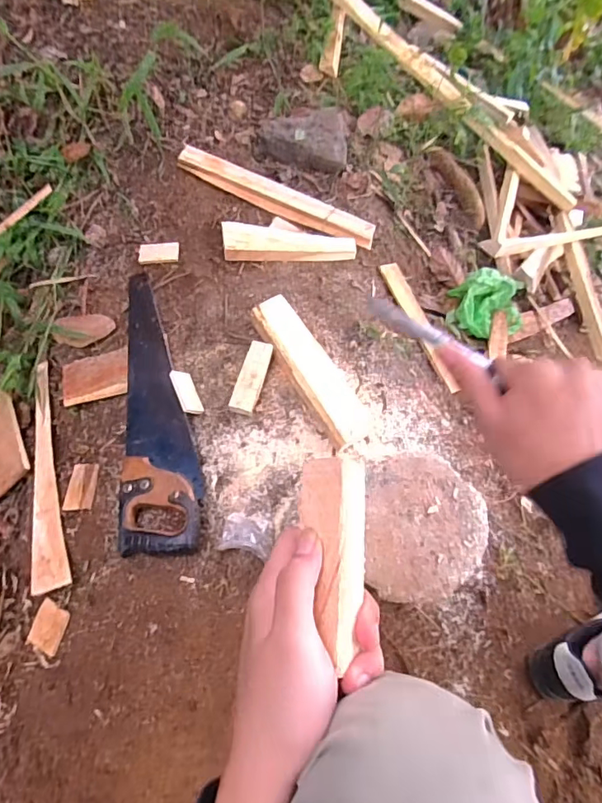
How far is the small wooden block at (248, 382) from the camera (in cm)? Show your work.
Endpoints: (262, 342), (239, 413)
Real size ≈ 11.8 cm
Apparent size = sqrt((262 - 239)^2 + (413 - 342)^2) = 75 px
Focal length ≈ 510 px
Distance = focal length * real size / apparent size = 510 * 11.8 / 75 = 80.2 cm
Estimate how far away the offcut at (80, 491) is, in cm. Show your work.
Endpoints: (87, 463), (76, 511)
Real size ≈ 7.5 cm
Apparent size = sqrt((87 - 76)^2 + (511 - 463)^2) = 49 px
Distance = focal length * real size / apparent size = 510 * 7.5 / 49 = 78.1 cm
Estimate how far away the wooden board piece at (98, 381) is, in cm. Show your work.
Endpoints: (61, 386), (127, 370)
Real size ≈ 11.4 cm
Apparent size = sqrt((127 - 61)^2 + (386 - 370)^2) = 68 px
Distance = focal length * real size / apparent size = 510 * 11.4 / 68 = 85.5 cm
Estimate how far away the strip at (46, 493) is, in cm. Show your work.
Endpoints: (46, 360), (40, 595)
Real size ≈ 37.4 cm
Apparent size = sqrt((46 - 40)^2 + (595 - 360)^2) = 235 px
Distance = focal length * real size / apparent size = 510 * 37.4 / 235 = 81.2 cm
